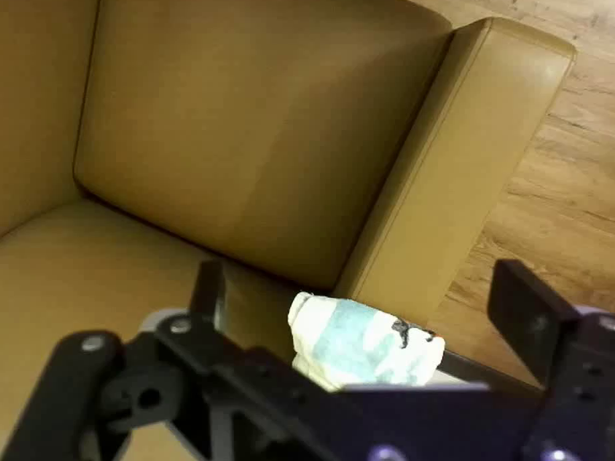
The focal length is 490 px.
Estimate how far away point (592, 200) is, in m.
1.154
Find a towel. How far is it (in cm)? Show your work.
Position in the image: (364, 339)
Edges: (292, 337), (441, 360)
Span in the image = sqrt((441 - 292)^2 + (360 - 337)^2) = 151 px
Actual span ≈ 18.0 cm
Distance = focal length * actual span / span in the image = 490 * 18.0 / 151 = 58.4 cm
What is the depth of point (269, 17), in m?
0.732
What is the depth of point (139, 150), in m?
0.863
